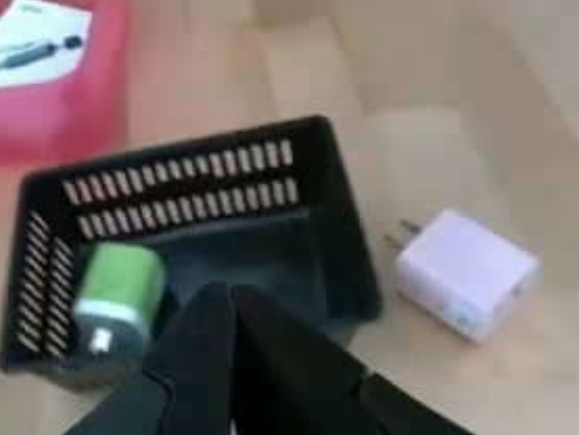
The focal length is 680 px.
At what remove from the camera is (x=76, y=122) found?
1.245 feet

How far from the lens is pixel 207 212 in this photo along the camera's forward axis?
1.155 ft

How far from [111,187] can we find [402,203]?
0.15m

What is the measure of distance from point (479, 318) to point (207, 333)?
0.23 metres

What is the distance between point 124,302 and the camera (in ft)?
0.97

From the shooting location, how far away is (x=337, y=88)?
419 mm

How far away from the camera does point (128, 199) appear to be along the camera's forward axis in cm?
33.9

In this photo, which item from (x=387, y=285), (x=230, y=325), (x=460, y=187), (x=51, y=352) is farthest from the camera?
(x=460, y=187)

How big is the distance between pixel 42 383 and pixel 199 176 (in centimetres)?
12.7

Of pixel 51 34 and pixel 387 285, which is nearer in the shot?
pixel 387 285

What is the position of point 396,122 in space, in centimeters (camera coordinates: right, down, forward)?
(5.7, -5.3, 39.6)

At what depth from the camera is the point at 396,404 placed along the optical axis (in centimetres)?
7.1

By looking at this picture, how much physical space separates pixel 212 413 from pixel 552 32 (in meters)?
0.42

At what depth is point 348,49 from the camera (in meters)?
0.44

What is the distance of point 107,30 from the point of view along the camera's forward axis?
1.345ft

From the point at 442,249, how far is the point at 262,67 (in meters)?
0.19

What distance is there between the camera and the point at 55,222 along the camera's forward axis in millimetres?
334

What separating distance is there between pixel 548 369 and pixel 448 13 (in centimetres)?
24.1

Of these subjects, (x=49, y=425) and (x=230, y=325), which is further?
(x=49, y=425)

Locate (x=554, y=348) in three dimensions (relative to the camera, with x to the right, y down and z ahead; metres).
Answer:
(0.106, 0.053, 0.307)

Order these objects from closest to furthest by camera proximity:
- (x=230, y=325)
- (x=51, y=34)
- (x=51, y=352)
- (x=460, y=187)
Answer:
(x=230, y=325) < (x=51, y=352) < (x=460, y=187) < (x=51, y=34)

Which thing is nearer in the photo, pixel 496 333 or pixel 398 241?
pixel 496 333

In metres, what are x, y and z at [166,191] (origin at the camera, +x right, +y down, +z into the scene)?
(-0.063, -0.013, 0.339)
